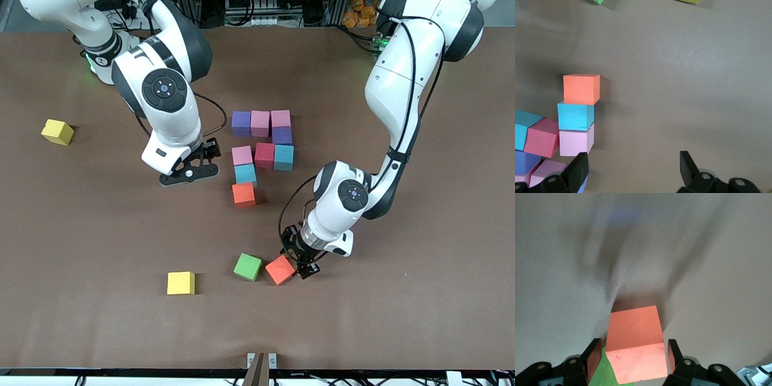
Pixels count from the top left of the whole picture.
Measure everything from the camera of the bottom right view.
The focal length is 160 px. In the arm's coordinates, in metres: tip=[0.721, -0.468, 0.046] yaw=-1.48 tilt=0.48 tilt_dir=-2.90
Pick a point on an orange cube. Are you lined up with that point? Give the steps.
Orange cube: at (636, 348)
Where the gripper would land: (635, 350)
Offset right in the image ≈ 0.002 m
Offset up in the image ≈ 0.019 m
Image right, in the arm's axes = (cos(yaw), sin(yaw)) = (cos(-1.48), sin(-1.48)) = (0.091, -0.996)
Image up, in the arm's axes = (-sin(yaw), cos(yaw)) = (0.996, 0.091)
Move = offset right × image right + offset up × image up = 0.002 × (0.091, -0.996) + 0.019 × (0.996, 0.091) = (0.019, 0.000) m
Goal = tip + move = (0.721, -0.468) + (0.019, 0.000) = (0.740, -0.468) m
Distance to move = √(0.019² + 0.000²) = 0.019 m
Lined up (within 0.02 m)? 0.019 < 0.02, so yes
